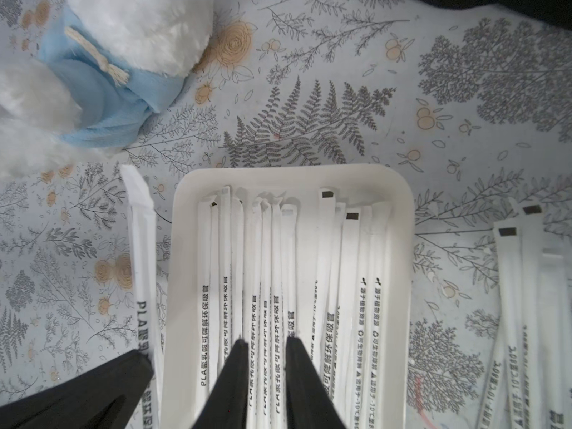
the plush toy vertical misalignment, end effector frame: up 0.077m
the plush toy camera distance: 0.171m
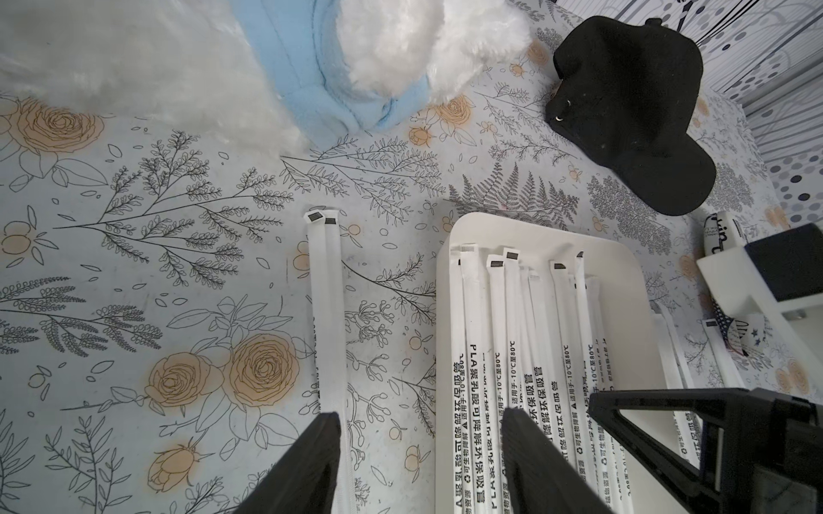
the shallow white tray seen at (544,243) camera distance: 0.244m
